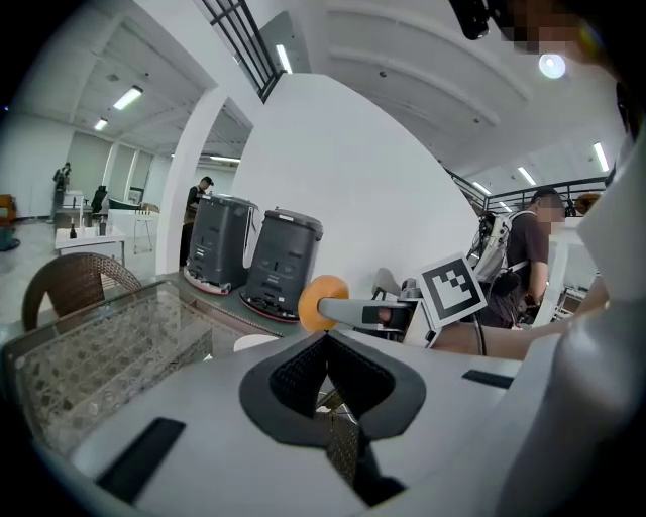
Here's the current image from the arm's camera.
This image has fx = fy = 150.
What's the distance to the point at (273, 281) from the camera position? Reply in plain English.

The depth of the point at (273, 281) is 4.3 feet.

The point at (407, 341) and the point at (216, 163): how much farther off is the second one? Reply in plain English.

The depth gap between the point at (407, 341) and the farther point at (216, 163) is 11.7 feet.

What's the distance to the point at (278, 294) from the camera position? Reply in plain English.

The range from the camera to the point at (278, 294) is 4.4 feet.

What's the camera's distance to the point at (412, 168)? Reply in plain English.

In this image, the depth of the point at (412, 168) is roughly 5.6 feet.

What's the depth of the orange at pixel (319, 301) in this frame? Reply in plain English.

From where the picture was taken, the orange at pixel (319, 301) is about 0.6 feet away.

